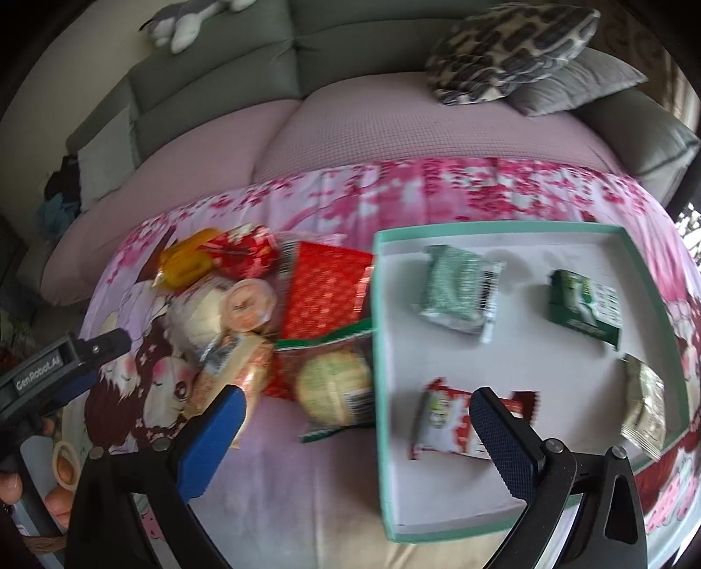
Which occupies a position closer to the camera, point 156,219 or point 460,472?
point 460,472

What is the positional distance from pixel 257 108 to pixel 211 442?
2.964 feet

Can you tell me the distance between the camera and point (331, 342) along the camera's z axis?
17.5 cm

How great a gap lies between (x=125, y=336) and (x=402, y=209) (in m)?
0.278

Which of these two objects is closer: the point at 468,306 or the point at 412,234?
the point at 468,306

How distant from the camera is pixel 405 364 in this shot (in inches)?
7.57

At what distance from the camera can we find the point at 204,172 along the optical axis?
454 mm

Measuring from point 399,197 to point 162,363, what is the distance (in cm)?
32.0

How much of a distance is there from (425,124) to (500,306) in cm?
32.9

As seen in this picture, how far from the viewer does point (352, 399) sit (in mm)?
165

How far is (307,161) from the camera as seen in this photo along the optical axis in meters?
0.373

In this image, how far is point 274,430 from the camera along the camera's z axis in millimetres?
188

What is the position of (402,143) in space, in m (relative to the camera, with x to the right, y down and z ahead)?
(0.070, -0.244, 0.340)

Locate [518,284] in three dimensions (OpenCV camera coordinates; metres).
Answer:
(0.141, -0.021, 0.203)

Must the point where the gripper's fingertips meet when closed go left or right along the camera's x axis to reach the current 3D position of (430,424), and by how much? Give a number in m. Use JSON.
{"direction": "right", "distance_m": 0.044}

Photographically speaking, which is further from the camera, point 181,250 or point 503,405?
point 181,250

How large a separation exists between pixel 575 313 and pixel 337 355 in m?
0.183

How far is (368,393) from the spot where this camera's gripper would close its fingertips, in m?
0.042

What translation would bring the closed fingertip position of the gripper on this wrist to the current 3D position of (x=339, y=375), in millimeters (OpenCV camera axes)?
(-11, 5, 35)

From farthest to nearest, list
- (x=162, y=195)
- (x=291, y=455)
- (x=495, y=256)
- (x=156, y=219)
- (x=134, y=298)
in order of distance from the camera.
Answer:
(x=162, y=195), (x=156, y=219), (x=134, y=298), (x=495, y=256), (x=291, y=455)

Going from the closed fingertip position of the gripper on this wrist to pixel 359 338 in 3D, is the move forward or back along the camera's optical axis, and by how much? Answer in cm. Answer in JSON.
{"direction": "forward", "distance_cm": 4.3}

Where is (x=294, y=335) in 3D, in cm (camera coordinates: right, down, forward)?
(-4.4, 1.9, 19.0)

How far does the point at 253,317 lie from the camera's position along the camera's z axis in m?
0.203

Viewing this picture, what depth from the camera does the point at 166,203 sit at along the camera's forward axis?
1.424 ft

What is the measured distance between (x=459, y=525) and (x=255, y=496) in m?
0.152

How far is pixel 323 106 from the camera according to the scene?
47.4 centimetres

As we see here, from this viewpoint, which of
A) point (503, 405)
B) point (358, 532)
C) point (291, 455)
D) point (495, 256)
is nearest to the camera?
point (503, 405)
